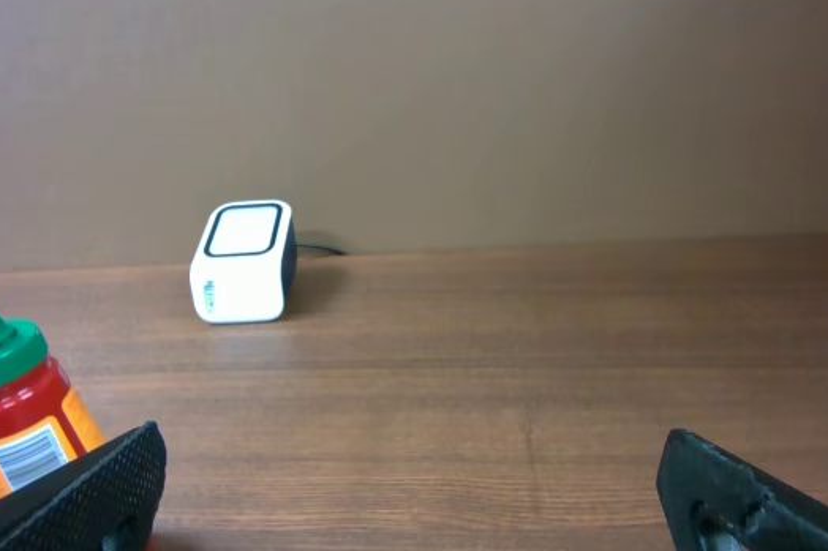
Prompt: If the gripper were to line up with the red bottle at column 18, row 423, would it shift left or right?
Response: Left, as far as I can tell.

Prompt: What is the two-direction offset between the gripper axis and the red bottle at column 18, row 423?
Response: Move 6.3 inches left and 2.9 inches down.

